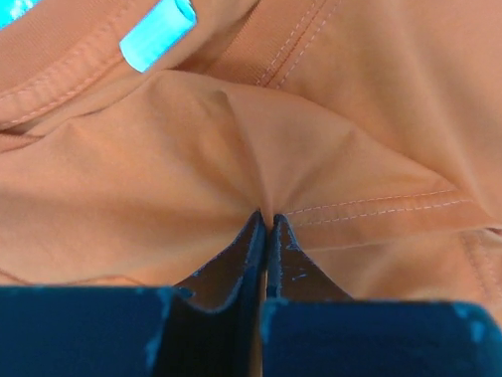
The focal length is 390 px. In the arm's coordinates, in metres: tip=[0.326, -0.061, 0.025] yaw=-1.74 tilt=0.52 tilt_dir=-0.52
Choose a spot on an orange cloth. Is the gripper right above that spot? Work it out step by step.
Orange cloth: pixel (393, 92)
Going straight down, the gripper lands at: (267, 211)
Gap right in the picture: about 0.049 m
Gap up in the picture: about 0.047 m
Picture right, in the arm's axes = (cos(yaw), sin(yaw)) = (cos(-1.74), sin(-1.74)) = (-0.168, -0.986)
Picture up, in the arm's axes = (-sin(yaw), cos(yaw)) = (0.986, -0.168)
Move = gap right * picture right + gap up * picture up = 0.049 * (-0.168, -0.986) + 0.047 * (0.986, -0.168) = (0.038, -0.056) m
New position = tip + move = (0.326, -0.061) + (0.038, -0.056) = (0.364, -0.117) m
Distance to move = sqrt(0.038^2 + (-0.056)^2) = 0.068 m
Lined up (within 0.02 m)? 0.068 >= 0.02, so no
